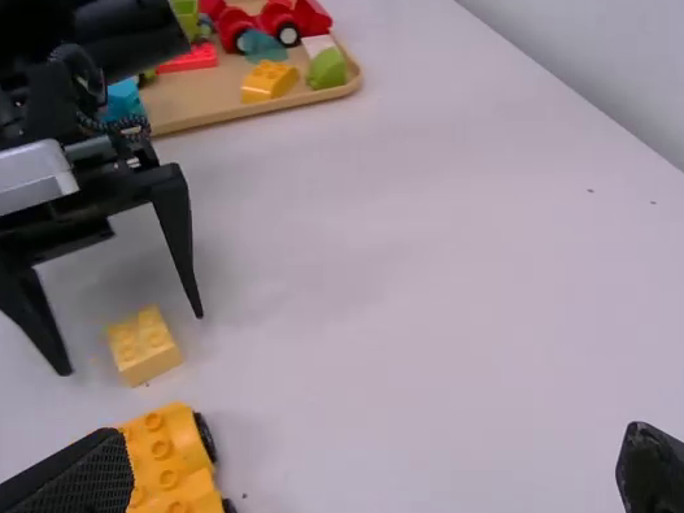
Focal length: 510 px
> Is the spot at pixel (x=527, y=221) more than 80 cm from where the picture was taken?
no
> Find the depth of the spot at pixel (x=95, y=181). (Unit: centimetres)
27.1 cm
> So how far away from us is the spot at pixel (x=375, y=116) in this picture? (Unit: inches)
19.0 in
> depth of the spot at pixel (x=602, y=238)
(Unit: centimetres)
36.4 cm
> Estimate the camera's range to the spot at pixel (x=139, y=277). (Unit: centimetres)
35.4 cm
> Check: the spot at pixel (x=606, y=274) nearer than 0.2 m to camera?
no
